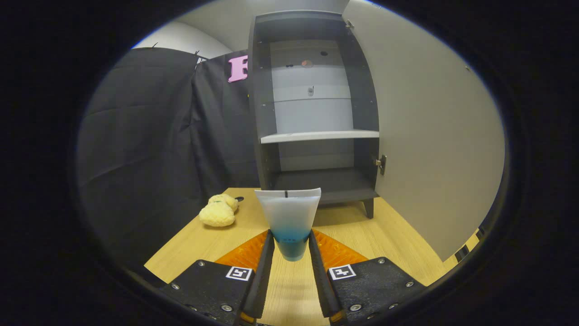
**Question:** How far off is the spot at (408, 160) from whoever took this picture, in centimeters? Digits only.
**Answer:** 23.9

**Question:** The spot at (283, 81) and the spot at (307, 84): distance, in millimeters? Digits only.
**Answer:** 110

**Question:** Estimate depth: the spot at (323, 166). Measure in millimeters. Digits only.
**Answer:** 634

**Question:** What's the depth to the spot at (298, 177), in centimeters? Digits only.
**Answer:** 55.2

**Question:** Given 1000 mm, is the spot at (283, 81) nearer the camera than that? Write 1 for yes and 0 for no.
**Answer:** 1

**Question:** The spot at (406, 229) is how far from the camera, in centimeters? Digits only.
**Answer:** 31.7

